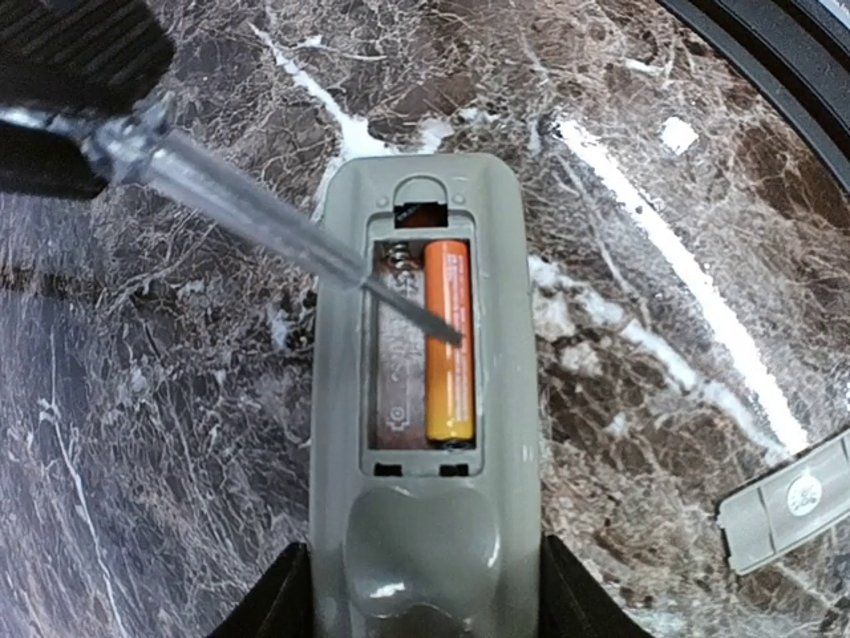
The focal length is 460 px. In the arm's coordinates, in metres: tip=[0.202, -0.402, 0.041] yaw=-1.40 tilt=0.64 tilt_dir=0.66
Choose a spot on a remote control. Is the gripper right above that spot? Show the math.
Remote control: at (426, 531)
Where the gripper would land: (424, 562)
Gap right in the picture ~ 0.006 m
Gap up in the picture ~ 0.013 m
Picture right, in the arm's axes = (cos(yaw), sin(yaw)) = (cos(-1.40), sin(-1.40)) = (0.170, -0.985)
Picture up, in the arm's axes = (-sin(yaw), cos(yaw)) = (0.985, 0.170)
Move = gap right * picture right + gap up * picture up = 0.006 * (0.170, -0.985) + 0.013 * (0.985, 0.170) = (0.014, -0.004) m
Target = tip + move = (0.202, -0.402) + (0.014, -0.004) = (0.216, -0.406) m
Distance to move = sqrt(0.014**2 + (-0.004)**2) = 0.015 m
Lined up (within 0.02 m)? 0.015 < 0.02, so yes
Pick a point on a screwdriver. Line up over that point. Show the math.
Screwdriver: at (264, 214)
Where the gripper would land: (424, 562)
Gap right in the picture ~ -0.004 m
Gap up in the picture ~ 0.063 m
Picture right, in the arm's axes = (cos(yaw), sin(yaw)) = (cos(-1.40), sin(-1.40)) = (0.170, -0.985)
Picture up, in the arm's axes = (-sin(yaw), cos(yaw)) = (0.985, 0.170)
Move = gap right * picture right + gap up * picture up = -0.004 * (0.170, -0.985) + 0.063 * (0.985, 0.170) = (0.061, 0.015) m
Target = tip + move = (0.202, -0.402) + (0.061, 0.015) = (0.263, -0.387) m
Distance to move = sqrt(0.061**2 + 0.015**2) = 0.063 m
Lined up to begin with (within 0.02 m)? 0.063 >= 0.02, so no
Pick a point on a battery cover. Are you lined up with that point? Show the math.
Battery cover: at (784, 504)
Where the gripper would land: (424, 562)
Gap right in the picture ~ 0.092 m
Gap up in the picture ~ 0.002 m
Picture right, in the arm's axes = (cos(yaw), sin(yaw)) = (cos(-1.40), sin(-1.40)) = (0.170, -0.985)
Picture up, in the arm's axes = (-sin(yaw), cos(yaw)) = (0.985, 0.170)
Move = gap right * picture right + gap up * picture up = 0.092 * (0.170, -0.985) + 0.002 * (0.985, 0.170) = (0.018, -0.090) m
Target = tip + move = (0.202, -0.402) + (0.018, -0.090) = (0.220, -0.492) m
Distance to move = sqrt(0.018**2 + (-0.090)**2) = 0.092 m
Lined up (within 0.02 m)? 0.092 >= 0.02, so no
